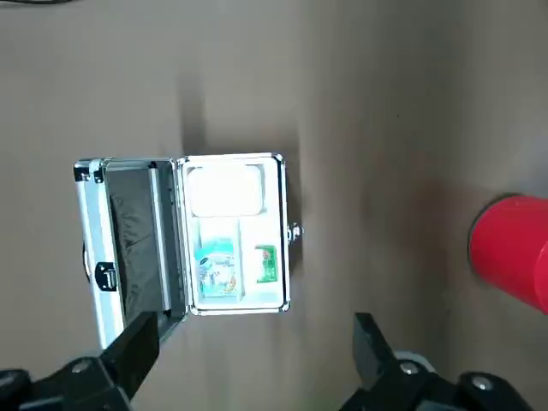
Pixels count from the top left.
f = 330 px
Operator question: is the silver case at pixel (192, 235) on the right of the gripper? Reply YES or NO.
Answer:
NO
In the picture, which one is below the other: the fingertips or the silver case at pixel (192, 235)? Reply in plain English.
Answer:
In the picture, the fingertips are below the silver case at pixel (192, 235).
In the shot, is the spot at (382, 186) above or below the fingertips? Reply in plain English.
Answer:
In the shot, the spot at (382, 186) is above the fingertips.
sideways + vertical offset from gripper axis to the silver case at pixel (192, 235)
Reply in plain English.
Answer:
In the gripper frame, pointing the fingers straight at the silver case at pixel (192, 235) calls for a shift of 13.1cm left and 3.7cm down.
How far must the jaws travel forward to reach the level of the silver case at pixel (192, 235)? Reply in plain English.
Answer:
Depth-wise, along the approach, the silver case at pixel (192, 235) lies in front of the fingers by 36.9cm.
